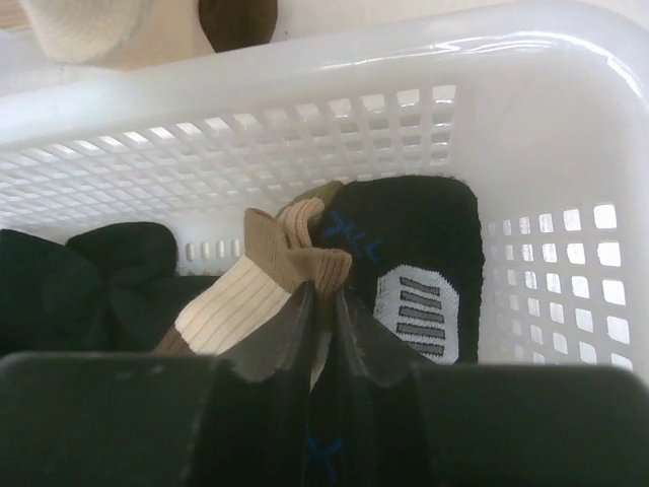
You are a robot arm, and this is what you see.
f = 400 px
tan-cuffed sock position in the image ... (289, 255)
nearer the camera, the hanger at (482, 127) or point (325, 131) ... not in view
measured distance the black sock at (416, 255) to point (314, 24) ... 14.1cm
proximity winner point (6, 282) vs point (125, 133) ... point (125, 133)
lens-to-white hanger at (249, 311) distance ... not in frame
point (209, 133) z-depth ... 13.6cm
